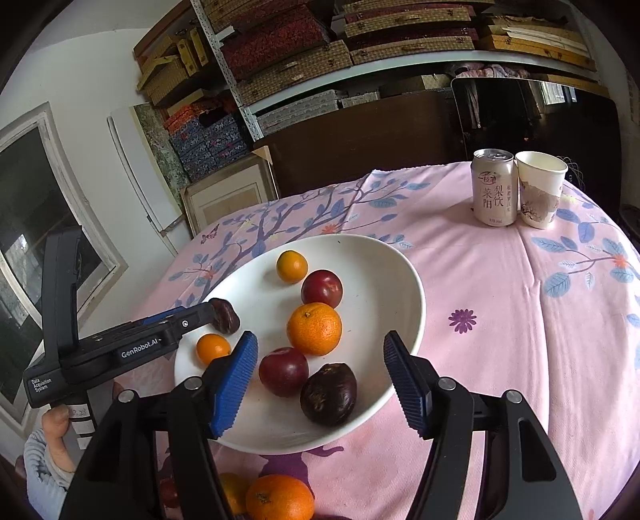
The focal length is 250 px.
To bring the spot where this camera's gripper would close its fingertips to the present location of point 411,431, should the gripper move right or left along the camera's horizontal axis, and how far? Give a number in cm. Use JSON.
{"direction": "right", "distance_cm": 6.1}

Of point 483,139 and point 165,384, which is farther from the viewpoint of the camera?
point 483,139

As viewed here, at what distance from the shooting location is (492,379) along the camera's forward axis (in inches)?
5.40

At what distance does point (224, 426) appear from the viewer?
0.07 meters

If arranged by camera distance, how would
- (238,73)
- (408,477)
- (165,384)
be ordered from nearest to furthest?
1. (408,477)
2. (165,384)
3. (238,73)

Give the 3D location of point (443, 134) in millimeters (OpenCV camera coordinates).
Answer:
(492, -558, 793)

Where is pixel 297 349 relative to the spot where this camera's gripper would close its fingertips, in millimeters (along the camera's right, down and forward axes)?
(-20, 24, 61)

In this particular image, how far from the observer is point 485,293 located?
195mm

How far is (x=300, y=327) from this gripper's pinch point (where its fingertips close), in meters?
0.06

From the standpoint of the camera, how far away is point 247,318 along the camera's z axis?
0.920 feet

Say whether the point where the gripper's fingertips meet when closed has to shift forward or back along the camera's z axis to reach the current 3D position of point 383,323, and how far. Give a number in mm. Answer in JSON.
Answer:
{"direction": "forward", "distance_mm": 78}

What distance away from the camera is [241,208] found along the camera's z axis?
1.20m

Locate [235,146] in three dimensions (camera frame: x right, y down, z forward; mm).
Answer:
(-471, -691, 1160)

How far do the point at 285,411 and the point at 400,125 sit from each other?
1030 millimetres

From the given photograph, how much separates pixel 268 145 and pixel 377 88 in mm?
597

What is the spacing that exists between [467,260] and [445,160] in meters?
0.85

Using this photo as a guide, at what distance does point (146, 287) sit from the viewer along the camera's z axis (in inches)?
43.99

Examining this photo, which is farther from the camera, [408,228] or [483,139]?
[483,139]

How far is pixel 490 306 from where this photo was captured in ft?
0.60

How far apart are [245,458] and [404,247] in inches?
11.03

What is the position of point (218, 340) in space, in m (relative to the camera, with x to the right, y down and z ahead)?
(-0.101, 0.066, 0.220)

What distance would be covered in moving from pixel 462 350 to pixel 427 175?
1.180 ft

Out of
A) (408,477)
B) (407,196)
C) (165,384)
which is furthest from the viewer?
(407,196)

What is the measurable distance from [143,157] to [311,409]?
5.109 feet

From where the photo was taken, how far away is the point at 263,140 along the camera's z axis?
1.04 metres

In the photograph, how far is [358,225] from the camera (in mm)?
359

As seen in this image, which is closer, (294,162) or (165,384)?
(165,384)
